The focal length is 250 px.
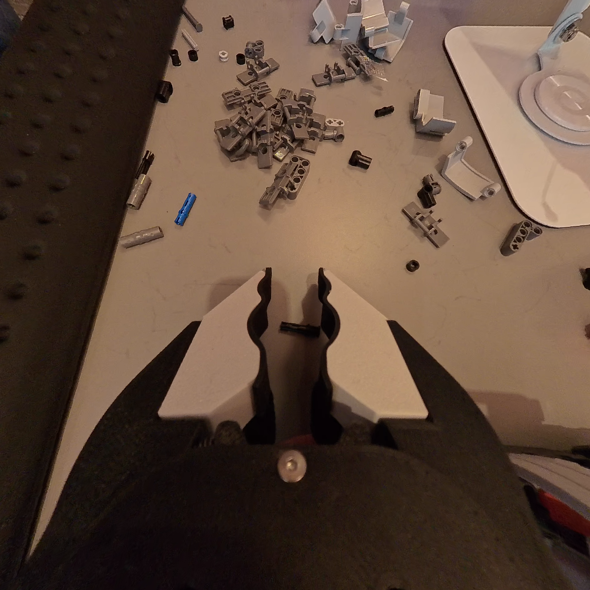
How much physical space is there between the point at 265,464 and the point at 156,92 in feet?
0.84

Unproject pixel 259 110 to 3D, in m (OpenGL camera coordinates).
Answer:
(-0.025, 0.129, -0.173)

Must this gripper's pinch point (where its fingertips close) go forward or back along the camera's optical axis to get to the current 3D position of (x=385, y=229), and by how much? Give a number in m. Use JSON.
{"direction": "forward", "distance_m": 0.025}

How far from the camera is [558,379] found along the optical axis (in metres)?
0.16

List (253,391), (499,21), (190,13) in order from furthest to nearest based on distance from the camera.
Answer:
1. (499,21)
2. (190,13)
3. (253,391)

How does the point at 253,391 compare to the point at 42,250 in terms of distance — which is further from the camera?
the point at 42,250

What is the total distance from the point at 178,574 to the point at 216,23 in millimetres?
347

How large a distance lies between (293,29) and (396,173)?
176 millimetres

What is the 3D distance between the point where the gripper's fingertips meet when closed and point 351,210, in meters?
0.07

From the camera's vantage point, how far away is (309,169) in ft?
0.60

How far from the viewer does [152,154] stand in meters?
0.18

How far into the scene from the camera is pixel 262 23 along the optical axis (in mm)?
229

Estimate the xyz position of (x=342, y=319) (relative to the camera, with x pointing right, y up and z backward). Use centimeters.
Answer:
(1.8, -0.9, -9.5)

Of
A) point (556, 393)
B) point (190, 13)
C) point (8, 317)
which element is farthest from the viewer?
point (190, 13)

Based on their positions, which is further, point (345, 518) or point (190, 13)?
point (190, 13)

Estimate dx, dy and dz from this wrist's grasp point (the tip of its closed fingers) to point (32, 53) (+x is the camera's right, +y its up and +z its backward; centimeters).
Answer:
(-17.9, 14.9, -1.6)

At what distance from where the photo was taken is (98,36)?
0.584ft

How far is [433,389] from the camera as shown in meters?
0.07

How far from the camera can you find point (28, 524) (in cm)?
11.1

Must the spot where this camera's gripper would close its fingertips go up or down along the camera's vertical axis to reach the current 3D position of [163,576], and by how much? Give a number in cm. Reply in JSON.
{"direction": "down", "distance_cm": 5.7}

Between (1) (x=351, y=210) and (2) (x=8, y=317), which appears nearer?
(2) (x=8, y=317)

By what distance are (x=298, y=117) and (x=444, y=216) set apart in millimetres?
130

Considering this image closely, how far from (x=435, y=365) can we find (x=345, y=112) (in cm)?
21.8

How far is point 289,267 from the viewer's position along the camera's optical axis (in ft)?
0.54

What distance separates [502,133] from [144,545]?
0.32m

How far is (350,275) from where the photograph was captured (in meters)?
0.17

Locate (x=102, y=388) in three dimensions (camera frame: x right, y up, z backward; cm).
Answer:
(-10.5, -5.1, -13.4)
